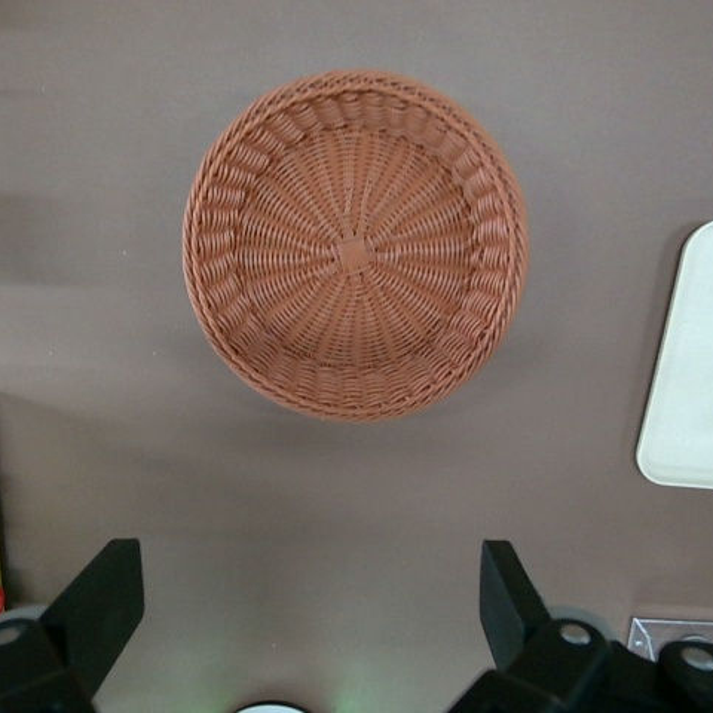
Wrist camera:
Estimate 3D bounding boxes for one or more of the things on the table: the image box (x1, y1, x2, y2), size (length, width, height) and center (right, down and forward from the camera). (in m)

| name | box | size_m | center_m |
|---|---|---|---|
| brown wicker basket | [183, 71, 527, 420] | [0.284, 0.280, 0.060] | [-0.001, -0.090, 0.515] |

